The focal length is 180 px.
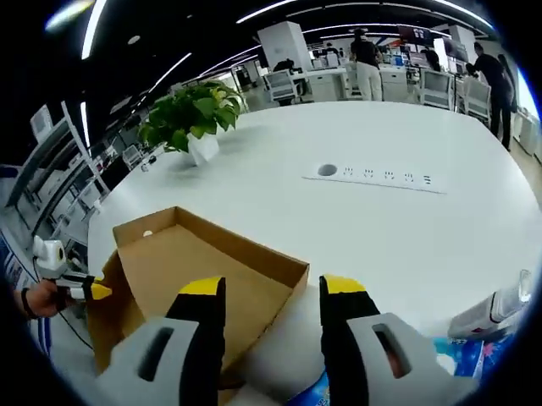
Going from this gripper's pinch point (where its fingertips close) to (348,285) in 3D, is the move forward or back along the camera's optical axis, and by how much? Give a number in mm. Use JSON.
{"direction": "back", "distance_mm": 42}

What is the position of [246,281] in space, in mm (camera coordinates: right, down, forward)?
(-31, 98, 199)

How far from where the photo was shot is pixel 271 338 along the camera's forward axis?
160 mm

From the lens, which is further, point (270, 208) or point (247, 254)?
point (270, 208)

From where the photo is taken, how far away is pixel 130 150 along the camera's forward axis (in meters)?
3.865

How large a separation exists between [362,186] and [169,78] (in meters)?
6.929

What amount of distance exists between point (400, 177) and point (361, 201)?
0.109m

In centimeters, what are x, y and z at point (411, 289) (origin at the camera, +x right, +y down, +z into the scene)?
(16.4, 10.6, 14.2)

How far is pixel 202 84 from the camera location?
0.459 meters

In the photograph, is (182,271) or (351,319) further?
(182,271)

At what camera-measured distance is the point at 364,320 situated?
5.4cm

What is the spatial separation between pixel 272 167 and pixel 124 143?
6423 millimetres

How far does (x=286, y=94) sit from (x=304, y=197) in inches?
116.97

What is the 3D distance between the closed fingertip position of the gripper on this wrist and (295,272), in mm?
54

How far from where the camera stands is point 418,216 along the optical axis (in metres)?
0.205

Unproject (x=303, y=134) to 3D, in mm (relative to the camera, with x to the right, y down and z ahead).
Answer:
(98, -201, 519)

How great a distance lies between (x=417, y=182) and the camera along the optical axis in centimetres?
24.9

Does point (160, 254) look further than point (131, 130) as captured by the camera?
No

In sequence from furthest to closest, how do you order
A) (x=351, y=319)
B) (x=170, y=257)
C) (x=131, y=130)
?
1. (x=131, y=130)
2. (x=170, y=257)
3. (x=351, y=319)

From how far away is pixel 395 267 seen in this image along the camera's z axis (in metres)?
0.172

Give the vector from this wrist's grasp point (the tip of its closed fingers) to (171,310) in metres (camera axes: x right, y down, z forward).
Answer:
(-0.057, -0.005, -0.067)

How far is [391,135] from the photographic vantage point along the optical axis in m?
0.381

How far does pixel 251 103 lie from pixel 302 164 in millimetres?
5047

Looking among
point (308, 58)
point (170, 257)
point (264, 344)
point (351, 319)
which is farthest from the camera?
point (308, 58)

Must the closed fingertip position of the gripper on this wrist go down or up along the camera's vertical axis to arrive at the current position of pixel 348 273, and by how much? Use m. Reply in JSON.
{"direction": "down", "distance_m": 0.035}

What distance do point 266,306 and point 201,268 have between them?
0.105 meters

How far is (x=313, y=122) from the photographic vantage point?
0.578 m
